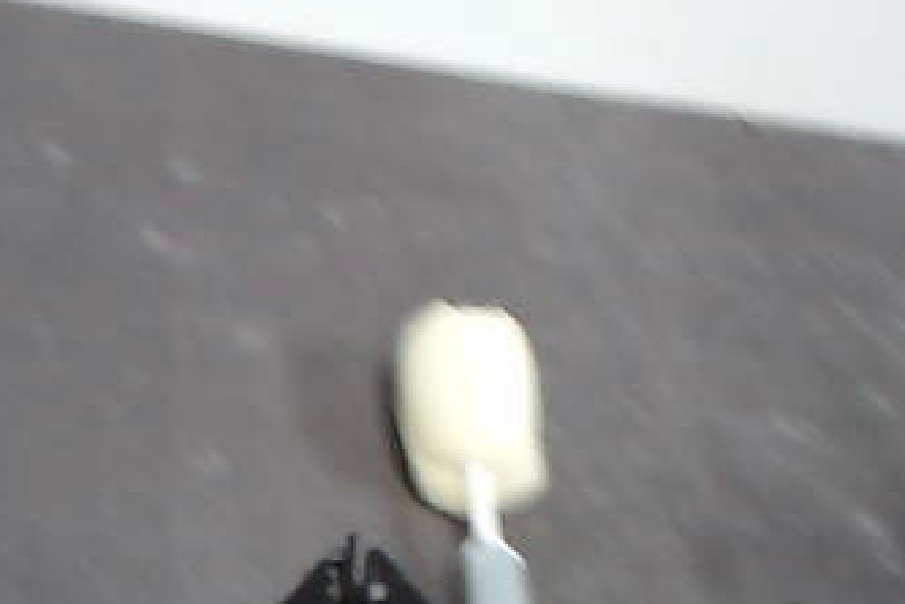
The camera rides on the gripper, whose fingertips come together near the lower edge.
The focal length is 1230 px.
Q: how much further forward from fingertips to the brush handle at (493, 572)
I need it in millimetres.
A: about 252 mm
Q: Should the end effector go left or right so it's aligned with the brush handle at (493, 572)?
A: right
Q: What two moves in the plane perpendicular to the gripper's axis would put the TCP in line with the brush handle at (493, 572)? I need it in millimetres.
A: right: 47 mm, down: 150 mm
